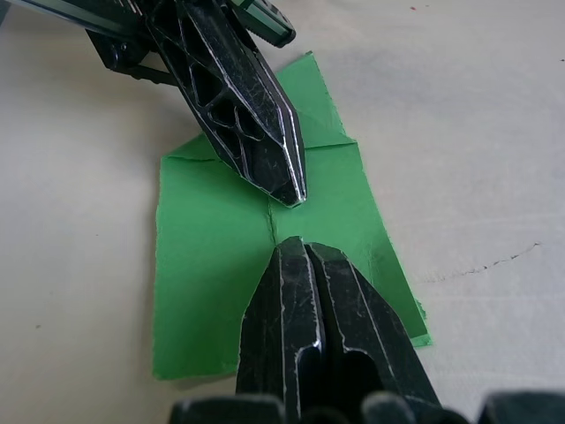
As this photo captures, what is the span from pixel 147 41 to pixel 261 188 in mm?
66

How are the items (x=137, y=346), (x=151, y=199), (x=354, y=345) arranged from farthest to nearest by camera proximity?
(x=151, y=199) > (x=137, y=346) > (x=354, y=345)

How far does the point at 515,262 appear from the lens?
3.97 inches

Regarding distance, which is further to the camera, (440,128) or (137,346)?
(440,128)

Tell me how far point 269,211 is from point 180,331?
0.046 metres

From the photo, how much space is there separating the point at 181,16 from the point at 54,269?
0.085 metres

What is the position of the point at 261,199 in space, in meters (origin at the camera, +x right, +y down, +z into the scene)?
(-0.007, -0.004, 0.117)

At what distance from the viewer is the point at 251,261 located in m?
0.106

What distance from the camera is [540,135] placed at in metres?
0.133

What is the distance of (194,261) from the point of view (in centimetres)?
10.5

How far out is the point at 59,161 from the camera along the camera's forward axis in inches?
4.81

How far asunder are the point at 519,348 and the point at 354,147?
0.078 meters

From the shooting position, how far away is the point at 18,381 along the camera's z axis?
0.082m

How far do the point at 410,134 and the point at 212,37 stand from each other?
78mm

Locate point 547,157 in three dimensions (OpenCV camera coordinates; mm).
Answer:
(98, -20, 126)

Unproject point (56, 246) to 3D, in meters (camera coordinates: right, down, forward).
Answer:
(-0.068, 0.010, 0.103)

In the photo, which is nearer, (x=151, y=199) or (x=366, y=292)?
(x=366, y=292)

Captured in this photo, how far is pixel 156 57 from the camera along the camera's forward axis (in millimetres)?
130

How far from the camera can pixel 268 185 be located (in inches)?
4.35

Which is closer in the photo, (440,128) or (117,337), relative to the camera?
(117,337)

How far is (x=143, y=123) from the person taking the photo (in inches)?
5.20

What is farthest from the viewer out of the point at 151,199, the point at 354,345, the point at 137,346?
the point at 151,199
